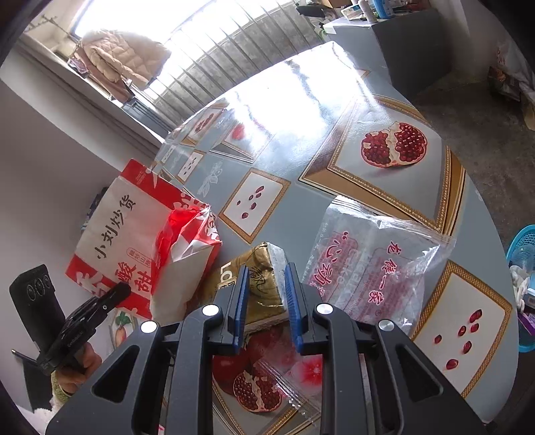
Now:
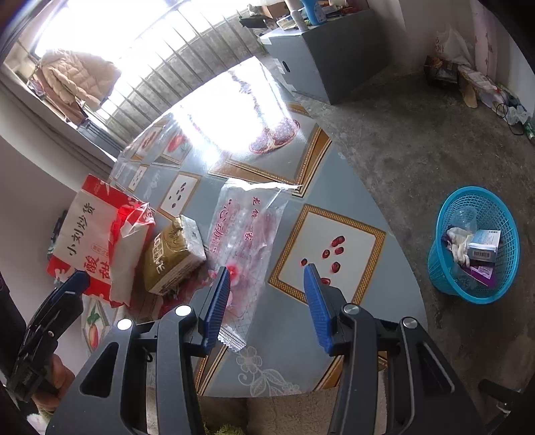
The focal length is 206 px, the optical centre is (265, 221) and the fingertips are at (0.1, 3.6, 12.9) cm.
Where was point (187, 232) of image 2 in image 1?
[278, 273]
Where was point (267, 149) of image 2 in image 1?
[390, 164]
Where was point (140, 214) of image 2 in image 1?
[201, 226]
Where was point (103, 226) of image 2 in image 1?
[145, 227]
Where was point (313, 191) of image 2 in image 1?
[457, 244]
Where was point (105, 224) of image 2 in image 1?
[148, 224]
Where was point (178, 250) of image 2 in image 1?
[267, 304]
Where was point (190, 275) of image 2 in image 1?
[271, 327]
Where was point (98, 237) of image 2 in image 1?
[138, 240]
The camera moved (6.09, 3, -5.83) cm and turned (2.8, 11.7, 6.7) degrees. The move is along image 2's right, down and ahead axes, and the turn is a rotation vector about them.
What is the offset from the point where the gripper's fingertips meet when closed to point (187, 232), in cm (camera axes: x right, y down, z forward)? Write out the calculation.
In image 1: (278, 273)
Lens distortion: too large to triangulate
Depth by eye ≈ 18.8 cm
Right of the camera ≈ -7.5 cm
Down from the camera ≈ 1.0 cm
From the fingertips = (right, down, depth) - fingertips = (-7.5, 1.0, 18.8) - (0.1, 3.6, 12.9) = (-7.6, -2.6, 5.9) cm
Would closing now pinch that exact spot? no
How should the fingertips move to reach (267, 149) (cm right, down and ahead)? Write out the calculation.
In image 1: (390, 164)
Lens distortion: too large to triangulate
Depth by eye ≈ 21.1 cm
Right of the camera ≈ 0.2 cm
Down from the camera ≈ -7.6 cm
From the fingertips = (right, down, depth) - fingertips = (0.2, -7.6, 21.1) - (0.1, 3.6, 12.9) = (0.1, -11.2, 8.2) cm
Would closing now pinch that exact spot? no
